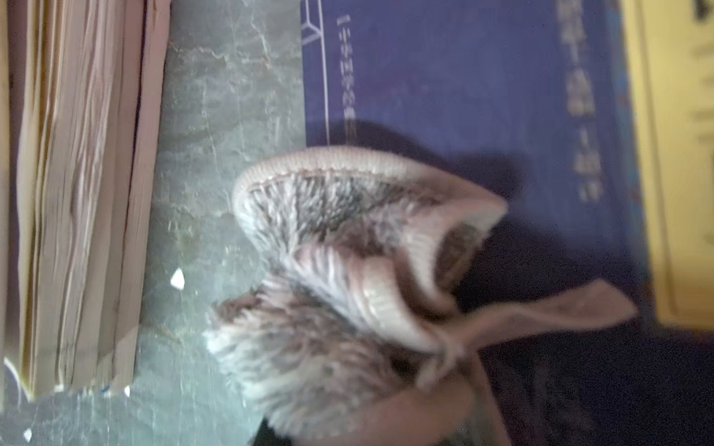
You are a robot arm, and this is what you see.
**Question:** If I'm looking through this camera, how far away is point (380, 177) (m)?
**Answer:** ~0.081 metres

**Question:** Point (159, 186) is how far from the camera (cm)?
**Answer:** ~15.0 centimetres

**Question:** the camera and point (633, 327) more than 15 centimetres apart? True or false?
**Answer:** false

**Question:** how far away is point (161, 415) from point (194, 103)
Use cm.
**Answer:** ~14.3 centimetres

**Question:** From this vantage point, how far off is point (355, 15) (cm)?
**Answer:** ~10.4 centimetres

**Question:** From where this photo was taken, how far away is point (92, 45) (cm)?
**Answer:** ~11.1 centimetres

